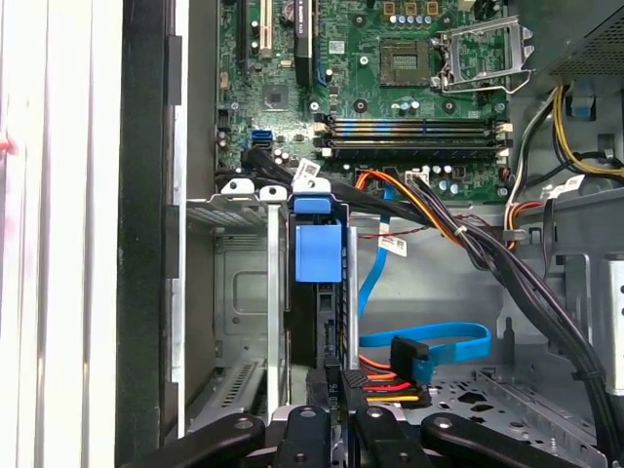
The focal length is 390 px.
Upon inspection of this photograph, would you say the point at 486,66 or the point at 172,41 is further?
the point at 486,66

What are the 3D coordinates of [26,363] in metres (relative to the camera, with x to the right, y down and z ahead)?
(-0.247, 0.108, 0.332)

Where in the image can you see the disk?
(317, 327)

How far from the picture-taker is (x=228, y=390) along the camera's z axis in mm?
251

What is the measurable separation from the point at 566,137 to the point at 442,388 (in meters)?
0.244

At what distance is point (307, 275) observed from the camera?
0.586ft

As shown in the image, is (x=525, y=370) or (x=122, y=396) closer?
(x=122, y=396)

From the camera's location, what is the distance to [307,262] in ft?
0.587

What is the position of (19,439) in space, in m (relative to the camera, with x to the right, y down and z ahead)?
(-0.250, 0.172, 0.329)

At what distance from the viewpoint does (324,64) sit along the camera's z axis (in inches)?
12.92

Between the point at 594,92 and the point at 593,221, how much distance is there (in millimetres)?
170

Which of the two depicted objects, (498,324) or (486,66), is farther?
(486,66)

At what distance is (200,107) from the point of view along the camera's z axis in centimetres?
26.7

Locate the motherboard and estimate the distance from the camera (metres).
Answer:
[390, 58], 0.328 metres

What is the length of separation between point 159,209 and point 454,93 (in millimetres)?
272

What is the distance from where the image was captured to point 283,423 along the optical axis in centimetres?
10.9

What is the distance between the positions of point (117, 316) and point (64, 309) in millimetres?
222

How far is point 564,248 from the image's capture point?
257mm

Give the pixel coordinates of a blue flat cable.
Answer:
(438, 333)

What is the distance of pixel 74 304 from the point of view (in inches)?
13.21
